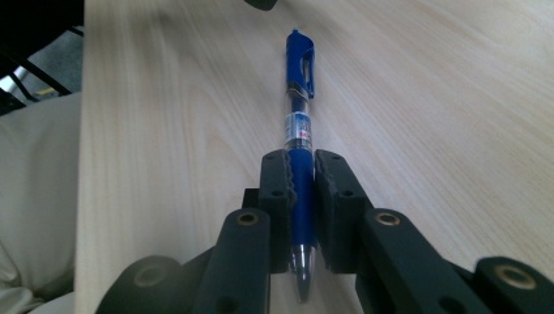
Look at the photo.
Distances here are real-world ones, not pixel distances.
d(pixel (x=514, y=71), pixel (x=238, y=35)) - 160 mm
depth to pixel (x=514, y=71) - 140 mm
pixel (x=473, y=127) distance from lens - 127 mm
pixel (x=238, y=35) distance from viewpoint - 195 mm
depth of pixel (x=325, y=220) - 76 mm
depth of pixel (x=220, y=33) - 200 mm
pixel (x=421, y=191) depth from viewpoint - 114 mm
